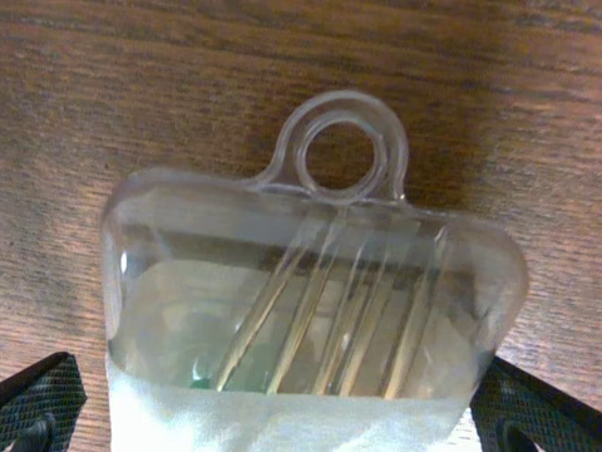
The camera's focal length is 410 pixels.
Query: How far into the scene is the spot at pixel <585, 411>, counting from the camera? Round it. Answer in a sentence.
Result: It's about 3 inches away.
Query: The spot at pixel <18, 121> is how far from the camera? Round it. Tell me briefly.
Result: Depth: 3 inches.
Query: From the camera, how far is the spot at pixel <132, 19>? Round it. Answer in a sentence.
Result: It's roughly 3 inches from the lens.
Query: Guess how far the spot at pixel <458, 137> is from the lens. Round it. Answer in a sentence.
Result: It's roughly 3 inches from the lens.
